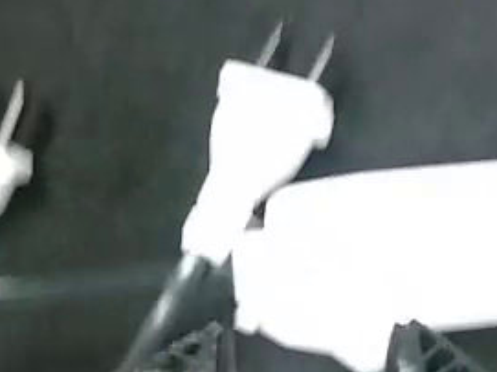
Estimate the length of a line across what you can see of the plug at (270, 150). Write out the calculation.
Actual size: about 2.0 cm
Endpoints: (209, 136), (306, 159)
Apparent size = sqrt((306 - 209)^2 + (159 - 136)^2) = 100 px
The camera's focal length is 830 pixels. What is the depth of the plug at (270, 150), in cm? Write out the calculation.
Depth = focal length * actual size / apparent size = 830 * 2.0 / 100 = 16.6 cm
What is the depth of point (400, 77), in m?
0.18
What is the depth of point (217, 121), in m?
0.17
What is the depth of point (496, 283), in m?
0.16
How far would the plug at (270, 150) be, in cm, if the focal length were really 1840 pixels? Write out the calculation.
Depth = focal length * actual size / apparent size = 1840 * 2.0 / 100 = 36.8 cm
